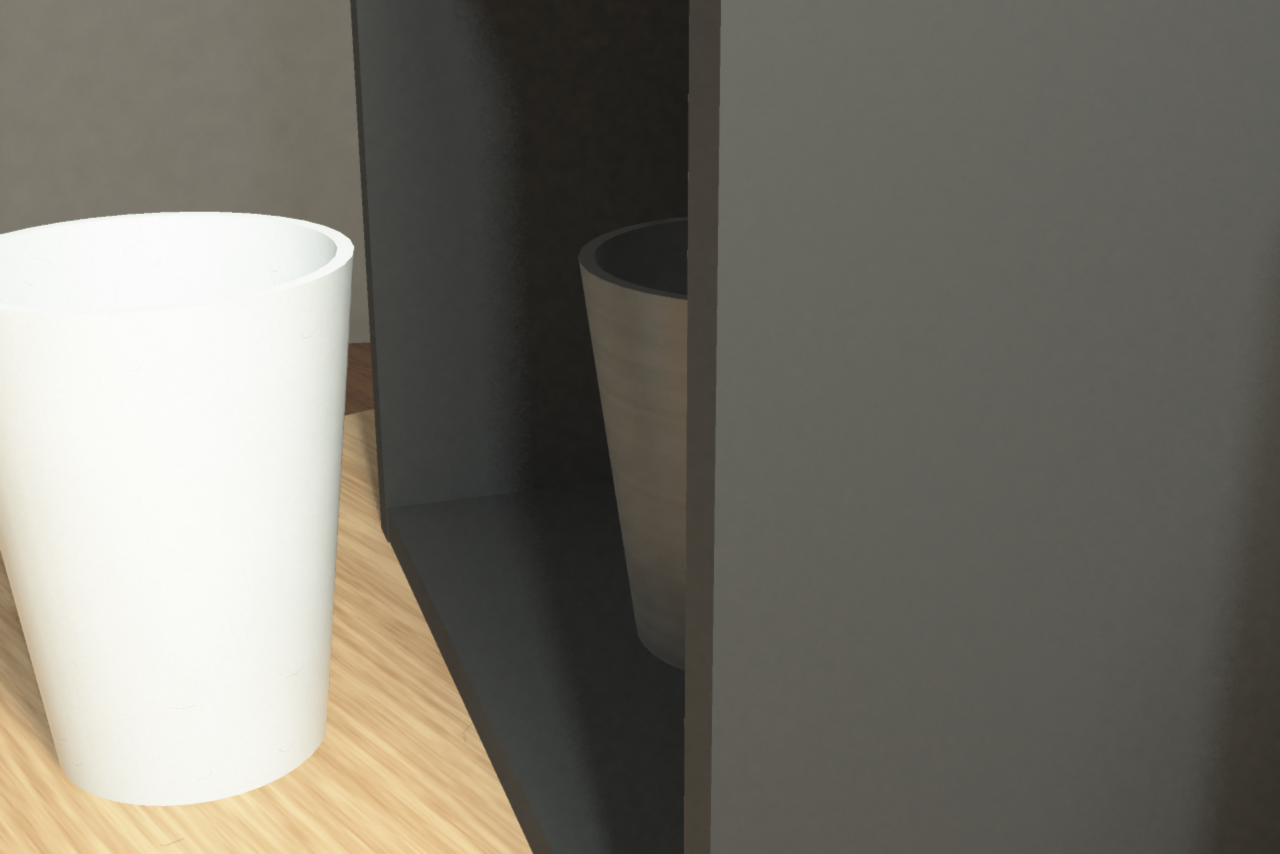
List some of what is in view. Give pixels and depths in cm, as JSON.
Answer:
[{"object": "cup", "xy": [175, 491], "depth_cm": 29.2}]

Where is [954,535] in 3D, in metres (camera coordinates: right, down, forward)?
(0.036, 0.013, 0.199)

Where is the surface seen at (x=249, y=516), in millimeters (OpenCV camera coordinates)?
(-69, 16, 301)

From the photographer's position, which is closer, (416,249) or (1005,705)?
(1005,705)

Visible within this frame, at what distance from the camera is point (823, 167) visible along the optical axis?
0.179 m

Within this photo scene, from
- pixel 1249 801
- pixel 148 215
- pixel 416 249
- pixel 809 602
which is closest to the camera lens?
pixel 809 602

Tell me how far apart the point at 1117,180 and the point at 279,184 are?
3.514 metres

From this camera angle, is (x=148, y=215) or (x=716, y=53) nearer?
(x=716, y=53)

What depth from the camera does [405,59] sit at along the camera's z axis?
1.302 feet

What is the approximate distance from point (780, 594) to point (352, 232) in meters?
3.523

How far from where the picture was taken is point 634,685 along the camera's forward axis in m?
0.343

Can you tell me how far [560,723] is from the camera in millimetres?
329

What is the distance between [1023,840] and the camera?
21.7 centimetres

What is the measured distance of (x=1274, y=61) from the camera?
191 millimetres

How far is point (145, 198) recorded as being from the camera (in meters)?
3.544

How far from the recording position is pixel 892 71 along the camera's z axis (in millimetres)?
178

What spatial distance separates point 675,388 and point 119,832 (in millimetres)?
130

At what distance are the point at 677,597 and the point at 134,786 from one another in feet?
0.358
